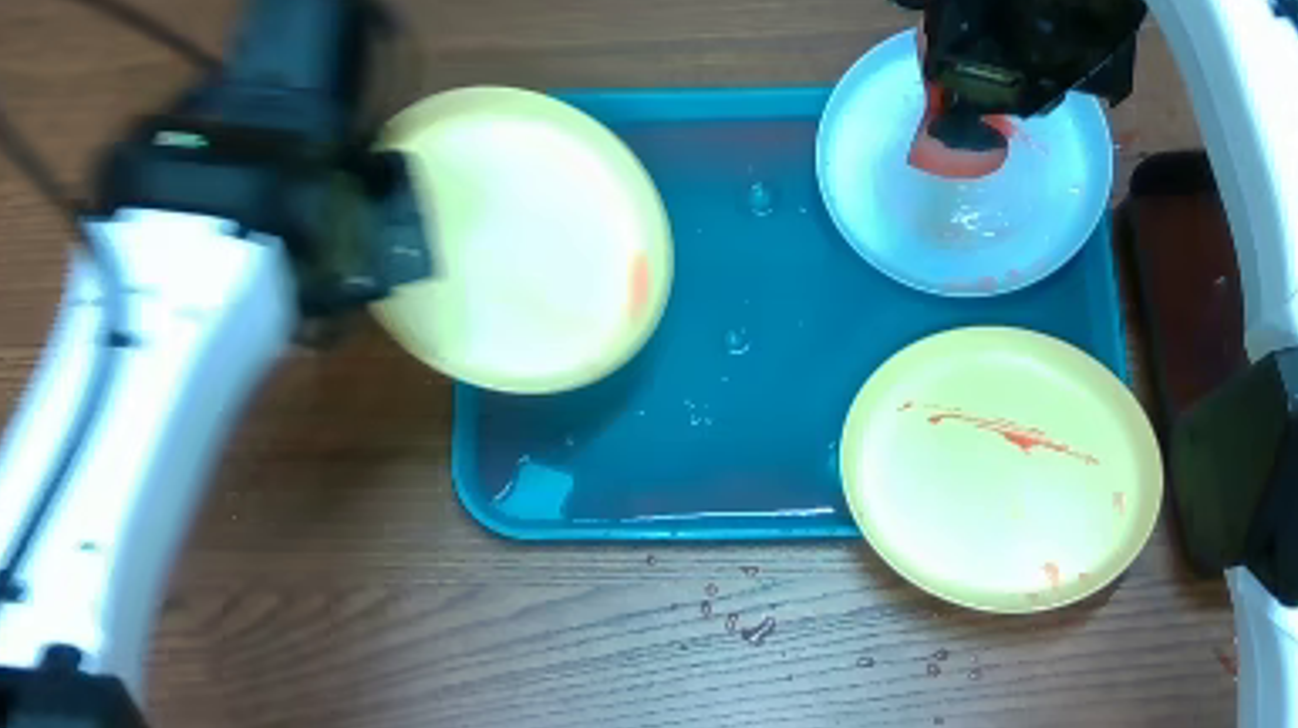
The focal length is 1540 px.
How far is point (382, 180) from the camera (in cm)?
73.9
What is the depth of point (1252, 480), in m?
0.547
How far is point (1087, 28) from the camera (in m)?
0.693
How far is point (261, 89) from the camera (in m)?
0.615
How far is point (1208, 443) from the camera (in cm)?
58.0
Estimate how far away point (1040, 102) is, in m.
0.752
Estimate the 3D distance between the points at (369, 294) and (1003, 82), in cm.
31.9
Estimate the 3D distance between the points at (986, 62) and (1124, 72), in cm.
7.3
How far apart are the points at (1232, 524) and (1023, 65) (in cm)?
25.9
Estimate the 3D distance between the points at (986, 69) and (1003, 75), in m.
0.010
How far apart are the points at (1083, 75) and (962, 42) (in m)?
0.063
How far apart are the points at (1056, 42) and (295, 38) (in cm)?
34.1
